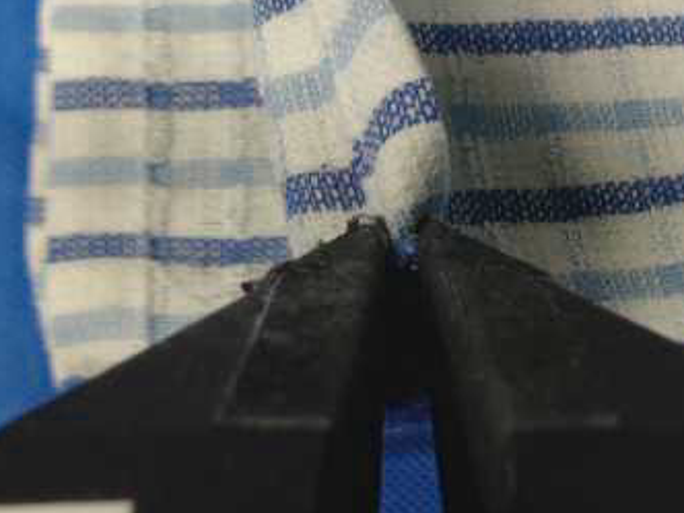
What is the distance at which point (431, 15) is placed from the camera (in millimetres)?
194

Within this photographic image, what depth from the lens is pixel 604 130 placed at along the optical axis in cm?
19.1

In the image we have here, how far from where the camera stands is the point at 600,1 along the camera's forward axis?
0.641ft

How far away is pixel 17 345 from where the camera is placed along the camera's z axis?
0.627 feet

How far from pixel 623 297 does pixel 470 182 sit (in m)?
0.027

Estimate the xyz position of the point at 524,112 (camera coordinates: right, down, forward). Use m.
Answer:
(0.026, -0.021, 0.191)

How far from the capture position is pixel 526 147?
0.190m

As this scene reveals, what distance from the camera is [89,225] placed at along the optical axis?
18.7 centimetres

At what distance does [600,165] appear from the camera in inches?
7.48

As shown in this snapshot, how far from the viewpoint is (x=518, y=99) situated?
0.192m

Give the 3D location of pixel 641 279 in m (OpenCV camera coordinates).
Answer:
(0.042, 0.003, 0.187)

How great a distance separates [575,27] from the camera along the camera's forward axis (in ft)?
0.637

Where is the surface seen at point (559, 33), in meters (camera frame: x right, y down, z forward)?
(0.032, -0.033, 0.194)
